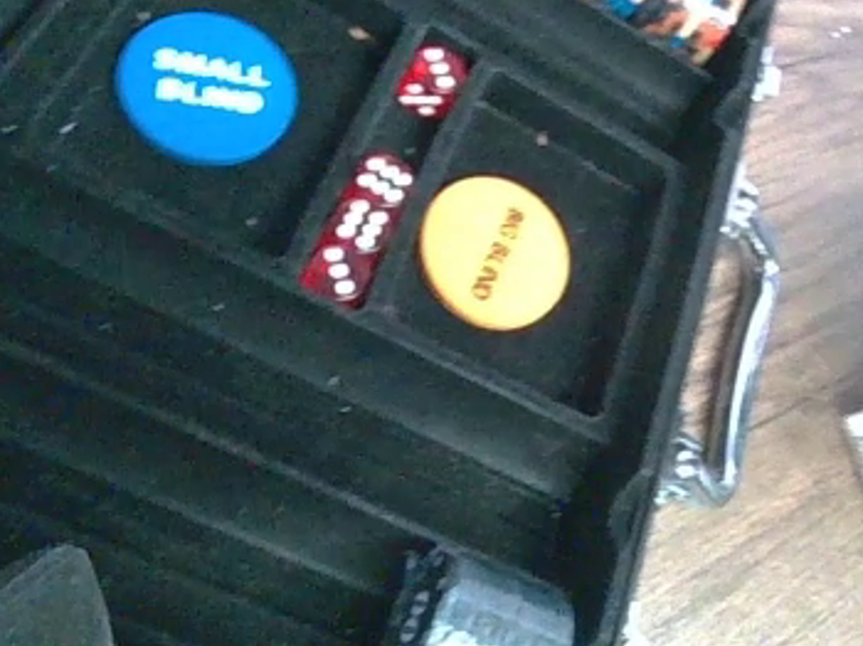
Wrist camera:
Prompt: If the blue disc near (205, 85) were removed, would the number of items to the left of the gripper, from the camera's view, go down?
Response: yes

Prompt: Sweeping the orange disc near (506, 247) farther from the blue disc near (205, 85): fingers go on which side of the orange disc near (506, 247), right or left, in the camera view?
Response: left

